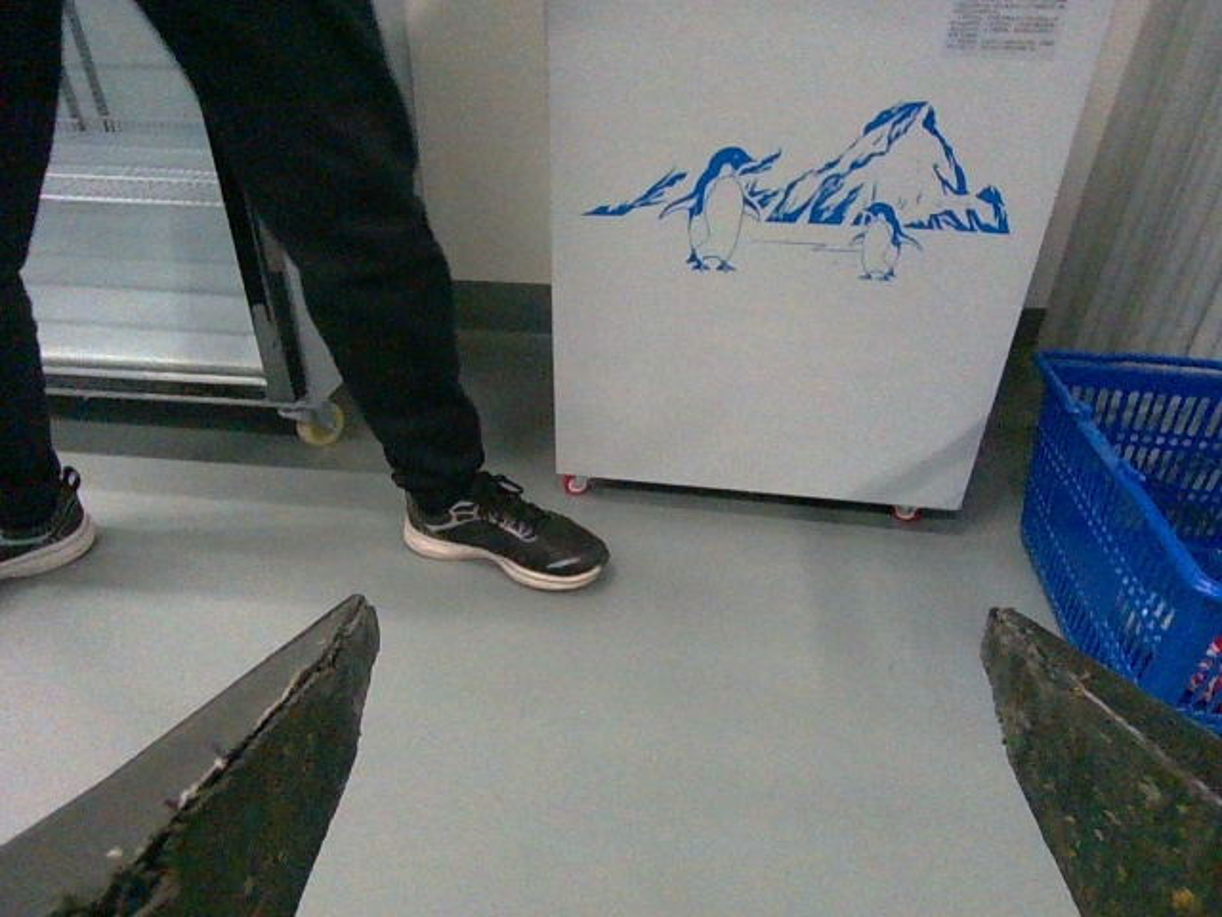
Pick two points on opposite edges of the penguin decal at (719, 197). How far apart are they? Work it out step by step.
Physical span ≈ 12.4 cm
Endpoints: (687, 259), (745, 151)
Span in pixels = sqrt((745 - 687)^2 + (259 - 151)^2) = 123 px
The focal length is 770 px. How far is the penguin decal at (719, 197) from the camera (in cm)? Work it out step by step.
Distance from the camera = focal length * physical span / span in pixels = 770 * 12.4 / 123 = 77.6 cm
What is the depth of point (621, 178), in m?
0.805
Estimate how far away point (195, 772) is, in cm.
6.7
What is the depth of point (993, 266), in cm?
80.1
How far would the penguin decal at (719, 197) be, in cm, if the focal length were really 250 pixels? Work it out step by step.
Distance from the camera = focal length * physical span / span in pixels = 250 * 12.4 / 123 = 25.2 cm
